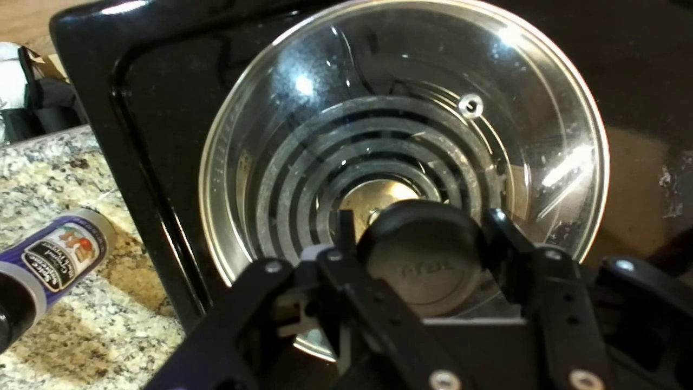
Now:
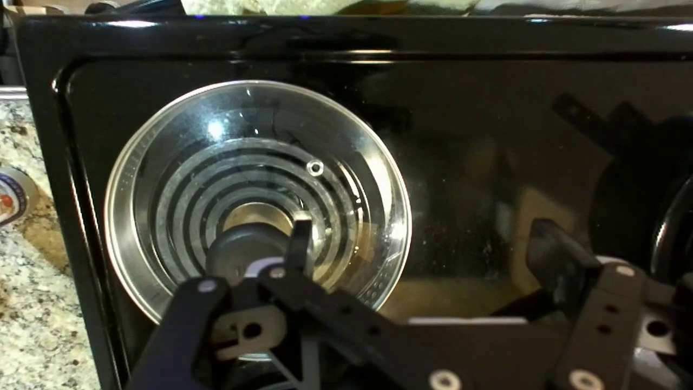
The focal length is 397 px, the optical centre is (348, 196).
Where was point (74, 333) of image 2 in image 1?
hidden
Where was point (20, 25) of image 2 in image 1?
[57, 28]
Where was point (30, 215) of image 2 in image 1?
[111, 257]
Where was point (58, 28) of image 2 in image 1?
[100, 19]
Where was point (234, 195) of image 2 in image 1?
[344, 178]
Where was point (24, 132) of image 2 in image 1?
[85, 165]
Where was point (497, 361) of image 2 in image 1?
on the gripper
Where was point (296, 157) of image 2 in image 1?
[411, 111]
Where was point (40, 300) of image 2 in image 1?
[141, 348]
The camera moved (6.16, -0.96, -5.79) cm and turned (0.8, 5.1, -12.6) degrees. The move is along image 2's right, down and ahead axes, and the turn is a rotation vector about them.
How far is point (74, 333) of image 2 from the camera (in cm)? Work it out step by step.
Same point in image 1: hidden, so can't triangulate
Depth ≈ 39.1 cm
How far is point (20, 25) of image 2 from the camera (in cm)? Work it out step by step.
Same point in image 1: (57, 28)
Lens distortion: small
Corrected for the turn = (57, 28) rotated by (-0.8, -5.1, 12.6) degrees = (49, -44)
Parallax in y = -44 − 25 = -69 px
Pixels from centre = -44 − 196 = -240 px
Depth = (focal length × move down − pixels from centre × move ahead) ÷ parallax = (397 × (-0.96) − (-240) × (-5.79)) ÷ (-69) = (-381.12 − 1389.6) ÷ (-69) = -1770.72 ÷ (-69) = 25.7 cm
